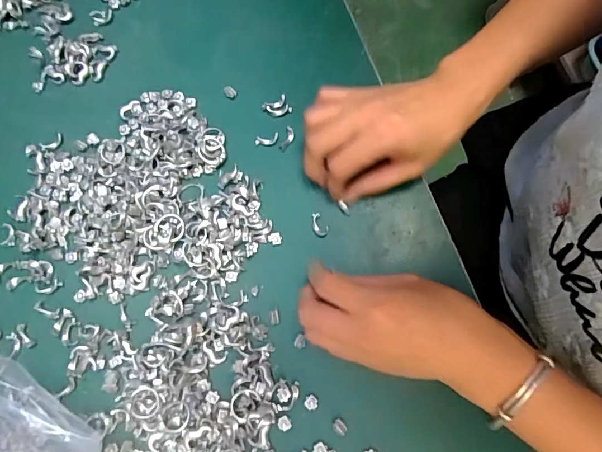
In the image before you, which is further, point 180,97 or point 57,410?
point 180,97

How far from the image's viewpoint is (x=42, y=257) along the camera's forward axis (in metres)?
0.351

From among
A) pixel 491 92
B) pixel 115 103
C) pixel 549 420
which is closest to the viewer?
pixel 549 420

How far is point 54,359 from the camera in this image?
1.089ft

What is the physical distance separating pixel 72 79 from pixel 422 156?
0.303 m

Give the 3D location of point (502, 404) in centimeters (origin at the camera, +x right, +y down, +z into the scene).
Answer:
(12.0, 10.7, 25.9)

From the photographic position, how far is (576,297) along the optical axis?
0.266 m

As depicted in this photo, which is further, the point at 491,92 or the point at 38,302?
the point at 38,302

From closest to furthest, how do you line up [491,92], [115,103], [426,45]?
1. [491,92]
2. [115,103]
3. [426,45]

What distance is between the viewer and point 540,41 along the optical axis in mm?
315

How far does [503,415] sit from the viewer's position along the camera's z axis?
0.257 meters

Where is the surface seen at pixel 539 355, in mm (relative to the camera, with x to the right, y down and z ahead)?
(143, 77, 258)

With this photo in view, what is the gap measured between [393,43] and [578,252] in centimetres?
120.2

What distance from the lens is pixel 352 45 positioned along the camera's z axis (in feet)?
1.271

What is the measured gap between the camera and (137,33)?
40.2 cm

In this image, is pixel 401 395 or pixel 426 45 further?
pixel 426 45

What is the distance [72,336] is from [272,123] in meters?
0.223

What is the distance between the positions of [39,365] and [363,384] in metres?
0.237

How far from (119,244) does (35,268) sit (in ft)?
0.220

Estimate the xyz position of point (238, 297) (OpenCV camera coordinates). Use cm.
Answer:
(-4.7, 5.3, 33.3)

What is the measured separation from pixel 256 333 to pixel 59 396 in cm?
14.7

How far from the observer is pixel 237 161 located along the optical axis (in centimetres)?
35.8

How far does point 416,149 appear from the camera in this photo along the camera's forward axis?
0.306 metres
